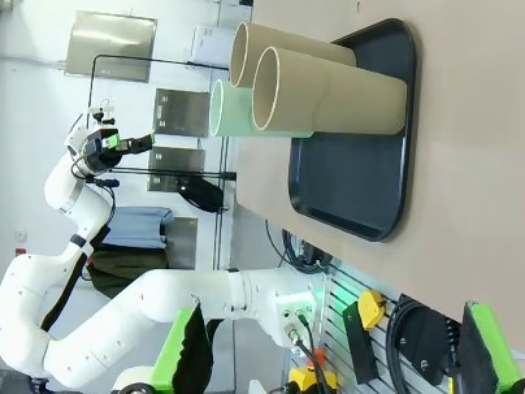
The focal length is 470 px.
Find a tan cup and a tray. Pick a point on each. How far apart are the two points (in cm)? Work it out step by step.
Tan cup: pixel (309, 94), depth ~ 44.8 cm
Tray: pixel (346, 178), depth ~ 63.9 cm
Difference across the image ~ 9.0 cm
Depth difference = 63.9 - 44.8 = 19.1 cm
Distance = sqrt(difference across the image**2 + depth difference**2) = sqrt(9.0**2 + 19.1**2) = 21.1 cm
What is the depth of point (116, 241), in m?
3.88
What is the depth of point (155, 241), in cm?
402.4
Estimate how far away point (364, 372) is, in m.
0.81
